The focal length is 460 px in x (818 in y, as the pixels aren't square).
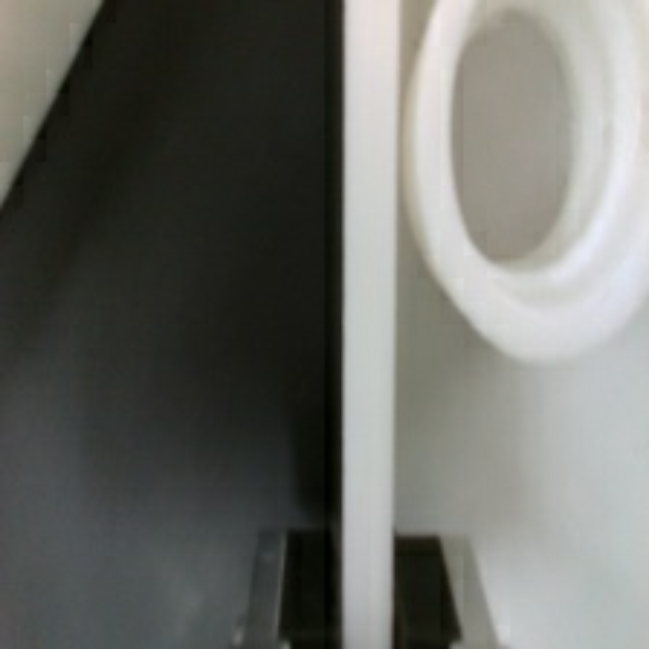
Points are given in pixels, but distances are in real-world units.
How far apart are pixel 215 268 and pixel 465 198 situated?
50 mm

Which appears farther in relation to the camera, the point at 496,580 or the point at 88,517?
the point at 88,517

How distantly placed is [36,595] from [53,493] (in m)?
0.01

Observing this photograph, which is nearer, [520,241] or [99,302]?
[520,241]

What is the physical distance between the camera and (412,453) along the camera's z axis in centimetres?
8.0

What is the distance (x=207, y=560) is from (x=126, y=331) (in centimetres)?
3.3

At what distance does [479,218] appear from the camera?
0.247ft

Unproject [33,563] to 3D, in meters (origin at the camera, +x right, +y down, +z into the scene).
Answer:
(-0.066, 0.031, 0.102)

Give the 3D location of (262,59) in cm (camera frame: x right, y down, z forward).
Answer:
(-1.3, -2.9, 9.1)

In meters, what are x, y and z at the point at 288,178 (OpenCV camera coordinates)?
(-0.008, -0.016, 0.092)

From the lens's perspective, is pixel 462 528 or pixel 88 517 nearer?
pixel 462 528

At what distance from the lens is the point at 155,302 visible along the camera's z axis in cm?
9.6

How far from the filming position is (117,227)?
96 millimetres

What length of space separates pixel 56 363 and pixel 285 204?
0.175 feet

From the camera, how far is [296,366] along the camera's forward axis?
95 mm

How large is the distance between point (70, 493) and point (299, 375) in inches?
2.09

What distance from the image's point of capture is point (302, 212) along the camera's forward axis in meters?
0.09

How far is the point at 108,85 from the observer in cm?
9.3

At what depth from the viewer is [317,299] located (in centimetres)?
9.4

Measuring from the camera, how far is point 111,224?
0.314 feet

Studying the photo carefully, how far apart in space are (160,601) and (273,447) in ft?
0.11
